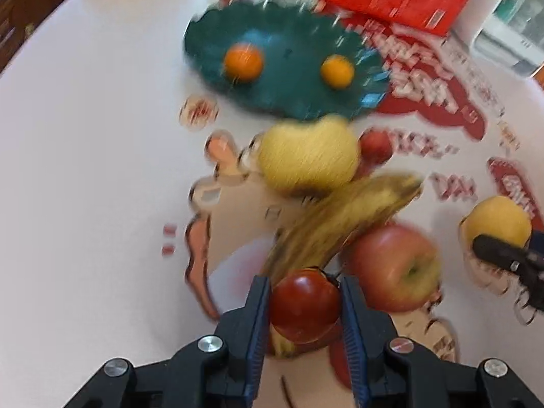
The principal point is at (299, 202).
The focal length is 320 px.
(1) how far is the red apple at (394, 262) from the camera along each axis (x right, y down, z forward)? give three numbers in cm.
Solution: (5.8, 3.4, 18.6)
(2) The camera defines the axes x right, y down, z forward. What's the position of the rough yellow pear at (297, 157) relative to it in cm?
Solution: (-0.2, -3.3, 20.5)
